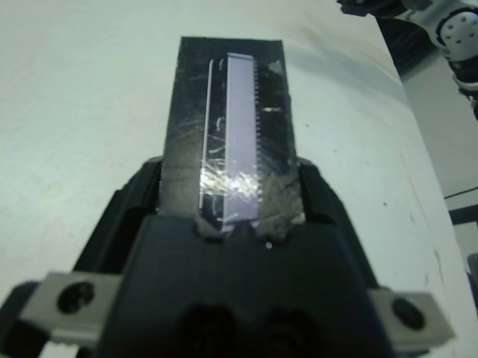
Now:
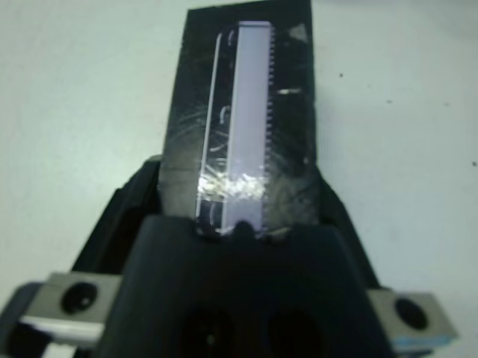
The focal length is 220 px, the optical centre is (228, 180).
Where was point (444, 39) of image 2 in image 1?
[357, 127]
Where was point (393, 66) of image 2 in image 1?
[327, 132]
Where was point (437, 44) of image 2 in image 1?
[352, 129]
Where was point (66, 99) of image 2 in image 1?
[134, 79]
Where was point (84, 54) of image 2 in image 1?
[151, 59]
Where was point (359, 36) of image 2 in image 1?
[310, 111]
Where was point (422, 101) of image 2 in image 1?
[341, 154]
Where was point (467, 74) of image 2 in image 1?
[368, 149]
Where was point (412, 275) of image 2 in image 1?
hidden
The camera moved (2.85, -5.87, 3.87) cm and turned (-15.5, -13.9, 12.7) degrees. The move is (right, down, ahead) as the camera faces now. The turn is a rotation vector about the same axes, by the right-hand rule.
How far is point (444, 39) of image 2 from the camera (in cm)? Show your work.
Match in image 1: (357, 127)
Lens distortion: too large to triangulate
Estimated depth: about 13.8 cm
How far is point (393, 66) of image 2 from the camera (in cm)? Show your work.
Match in image 1: (327, 132)
Lens distortion: small
With the camera's turn undone = (327, 132) rotated by (15.5, 13.9, -12.7) degrees = (394, 14)
Parallax in y = 14 - 66 = -52 px
Pixels from centre = 14 - 180 = -166 px
Depth = (focal length * move down - pixels from centre * move ahead) / parallax = (220 * (-5.87) - (-166) * 3.87) / (-52) = (-1291.4 - (-642.42)) / (-52) = -648.98 / (-52) = 12.5 cm
